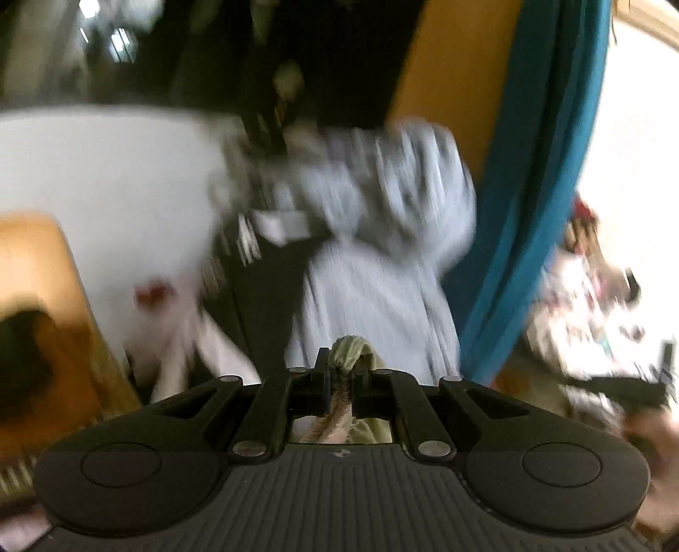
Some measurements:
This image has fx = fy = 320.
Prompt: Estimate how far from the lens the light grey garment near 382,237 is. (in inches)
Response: 20.7 in

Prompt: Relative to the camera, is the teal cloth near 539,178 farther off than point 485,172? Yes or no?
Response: No

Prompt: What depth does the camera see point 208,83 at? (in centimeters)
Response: 131.6 cm

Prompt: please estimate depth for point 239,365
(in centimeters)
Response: 39.8 cm

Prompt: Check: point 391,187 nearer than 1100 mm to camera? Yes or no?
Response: Yes

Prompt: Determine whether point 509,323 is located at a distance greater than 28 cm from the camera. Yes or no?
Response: Yes

